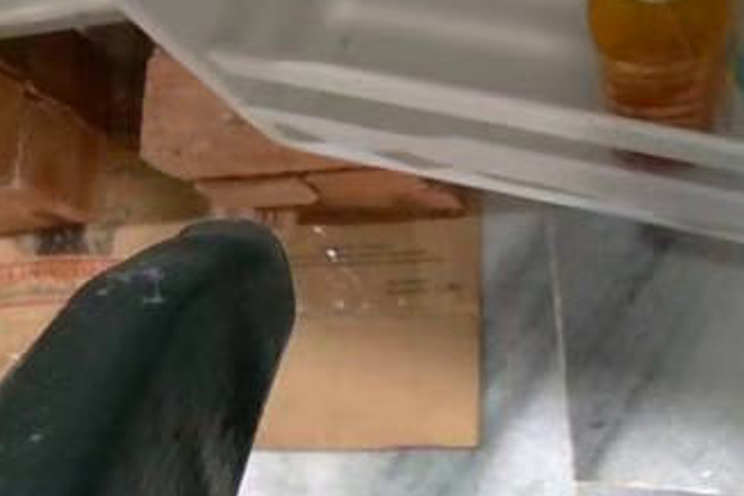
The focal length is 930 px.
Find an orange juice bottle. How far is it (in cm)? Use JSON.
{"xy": [656, 26], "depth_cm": 41.4}
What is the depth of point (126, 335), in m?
0.069
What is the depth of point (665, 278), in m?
0.770
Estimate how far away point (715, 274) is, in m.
0.764
